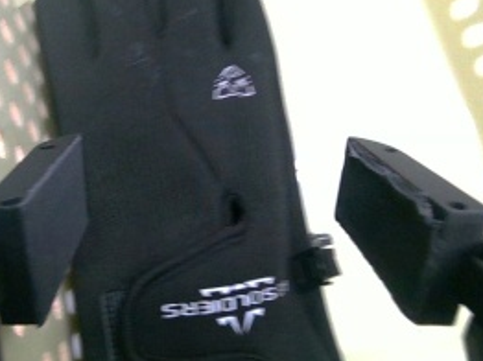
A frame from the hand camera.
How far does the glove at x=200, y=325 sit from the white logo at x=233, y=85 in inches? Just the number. 3.6
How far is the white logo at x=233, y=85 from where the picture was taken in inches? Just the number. 6.4
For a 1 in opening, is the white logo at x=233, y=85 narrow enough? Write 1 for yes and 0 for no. 1
